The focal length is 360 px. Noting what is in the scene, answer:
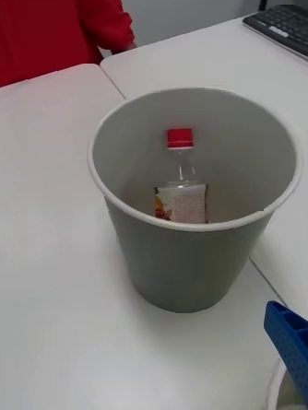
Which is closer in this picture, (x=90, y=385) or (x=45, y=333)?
(x=90, y=385)

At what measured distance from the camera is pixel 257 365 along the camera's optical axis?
0.443 metres

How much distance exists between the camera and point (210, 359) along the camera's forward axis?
0.447 metres

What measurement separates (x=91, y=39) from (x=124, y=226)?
2.611 ft

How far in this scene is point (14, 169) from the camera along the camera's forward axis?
65.5 centimetres

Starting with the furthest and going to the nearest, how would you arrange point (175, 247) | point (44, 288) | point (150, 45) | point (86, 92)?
point (150, 45), point (86, 92), point (44, 288), point (175, 247)

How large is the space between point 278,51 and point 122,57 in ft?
1.230

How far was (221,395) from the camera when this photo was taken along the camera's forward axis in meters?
0.422

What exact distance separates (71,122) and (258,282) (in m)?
0.478

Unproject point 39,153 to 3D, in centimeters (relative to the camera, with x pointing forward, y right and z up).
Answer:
(68.4, -22.0, 9.9)

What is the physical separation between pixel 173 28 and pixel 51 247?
1.611m

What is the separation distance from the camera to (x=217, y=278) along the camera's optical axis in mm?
401

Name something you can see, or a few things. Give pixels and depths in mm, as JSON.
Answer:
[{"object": "black computer keyboard", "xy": [305, 37], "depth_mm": 904}]

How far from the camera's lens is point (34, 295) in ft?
1.628

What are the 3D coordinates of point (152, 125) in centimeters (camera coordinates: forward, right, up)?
(44.4, -0.2, 9.6)

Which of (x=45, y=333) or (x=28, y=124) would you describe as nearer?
(x=45, y=333)

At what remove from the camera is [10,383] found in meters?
0.419

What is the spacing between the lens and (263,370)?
43.9 cm
